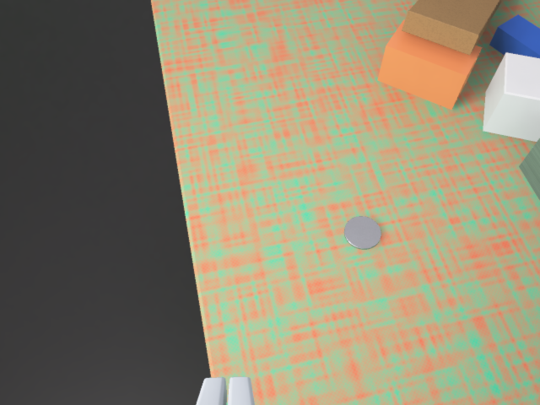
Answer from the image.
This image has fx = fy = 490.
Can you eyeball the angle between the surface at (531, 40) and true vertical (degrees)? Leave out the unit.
90
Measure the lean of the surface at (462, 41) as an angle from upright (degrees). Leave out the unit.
14
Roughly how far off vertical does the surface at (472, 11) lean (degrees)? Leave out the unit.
76
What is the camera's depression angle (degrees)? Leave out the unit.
59
